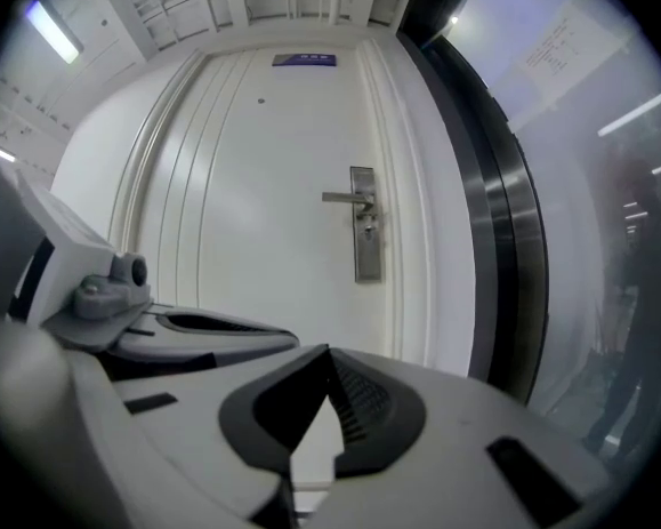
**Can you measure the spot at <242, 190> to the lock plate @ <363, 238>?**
36.1 cm.

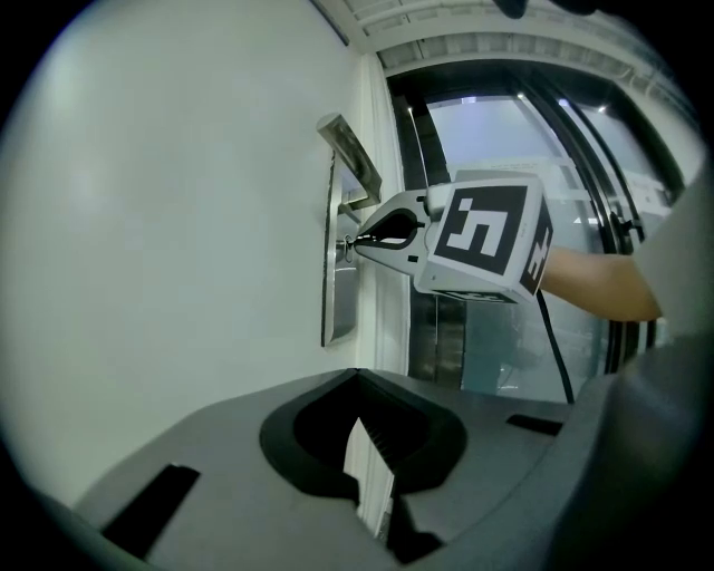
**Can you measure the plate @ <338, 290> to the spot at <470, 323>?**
53.6 cm.

